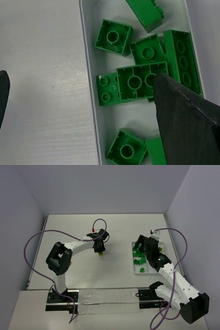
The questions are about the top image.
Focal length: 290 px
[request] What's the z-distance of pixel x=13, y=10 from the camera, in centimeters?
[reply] 35.8 cm
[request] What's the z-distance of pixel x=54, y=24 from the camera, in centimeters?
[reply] 34.4 cm
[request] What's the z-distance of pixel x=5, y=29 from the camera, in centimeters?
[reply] 35.8 cm
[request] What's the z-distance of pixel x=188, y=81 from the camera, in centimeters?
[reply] 28.6 cm
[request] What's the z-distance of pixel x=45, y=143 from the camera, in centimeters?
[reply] 33.6 cm
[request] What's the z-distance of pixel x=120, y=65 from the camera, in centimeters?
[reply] 31.7 cm
